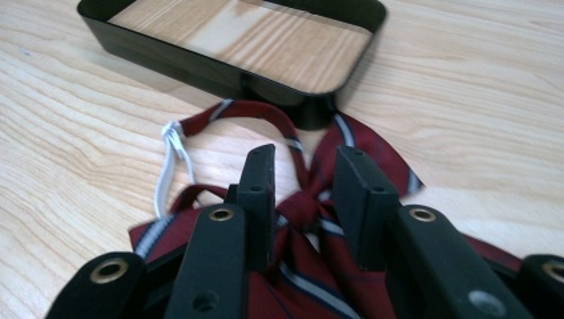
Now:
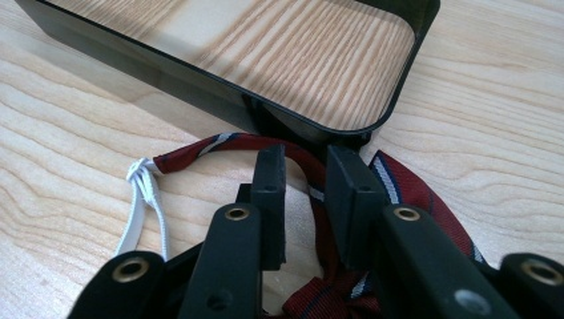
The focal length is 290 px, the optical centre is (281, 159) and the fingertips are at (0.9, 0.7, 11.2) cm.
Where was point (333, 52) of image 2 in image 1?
[314, 53]
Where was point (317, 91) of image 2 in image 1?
[301, 78]
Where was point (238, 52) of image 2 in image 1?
[244, 55]
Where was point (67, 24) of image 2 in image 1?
[121, 42]
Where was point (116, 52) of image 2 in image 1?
[154, 60]
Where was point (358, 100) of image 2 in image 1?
[330, 83]
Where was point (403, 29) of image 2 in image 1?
[367, 36]
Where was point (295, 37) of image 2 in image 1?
[287, 44]
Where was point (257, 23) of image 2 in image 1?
[258, 36]
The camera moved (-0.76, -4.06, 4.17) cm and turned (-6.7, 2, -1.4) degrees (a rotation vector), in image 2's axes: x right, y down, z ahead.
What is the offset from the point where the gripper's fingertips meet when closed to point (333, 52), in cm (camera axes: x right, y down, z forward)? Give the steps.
Match in image 1: (314, 53)
Lens distortion: small
Without the rotation = (314, 53) rotated by (6.7, -2, 1.4) degrees = (308, 14)
Disparity in y = 14 - 52 = -38 px
Pixels from centre = 14 - 159 = -145 px
Depth = (focal length * move down - pixels from centre * move ahead) / disparity = (290 * (-4.06) - (-145) * 4.17) / (-38) = (-1177.4 - (-604.65)) / (-38) = -572.75 / (-38) = 15.1 cm
Right of the camera = (x - centre x) * depth / focal length = (333 - 281) * 15.1 / 290 = 2.7 cm
Down from the camera = (y - centre y) * depth / focal length = (52 - 159) * 15.1 / 290 = -5.6 cm
Offset = (right, down, depth) - fingertips = (2.7, -5.6, 15.1) - (0.9, 0.7, 11.2) = (1.8, -6.3, 3.9) cm
Would closing now pinch that exact spot? no
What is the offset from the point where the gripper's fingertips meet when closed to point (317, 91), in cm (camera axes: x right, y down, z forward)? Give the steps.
Match in image 1: (301, 78)
Lens distortion: small
Without the rotation = (301, 78) rotated by (6.7, -2, 1.4) degrees = (294, 41)
Disparity in y = 41 - 91 = -50 px
Pixels from centre = 41 - 159 = -118 px
Depth = (focal length * move down - pixels from centre * move ahead) / disparity = (290 * (-4.06) - (-118) * 4.17) / (-50) = (-1177.4 - (-492.06)) / (-50) = -685.34 / (-50) = 13.7 cm
Right of the camera = (x - centre x) * depth / focal length = (317 - 281) * 13.7 / 290 = 1.7 cm
Down from the camera = (y - centre y) * depth / focal length = (91 - 159) * 13.7 / 290 = -3.2 cm
Offset = (right, down, depth) - fingertips = (1.7, -3.2, 13.7) - (0.9, 0.7, 11.2) = (0.8, -3.9, 2.5) cm
Would closing now pinch that exact spot? no
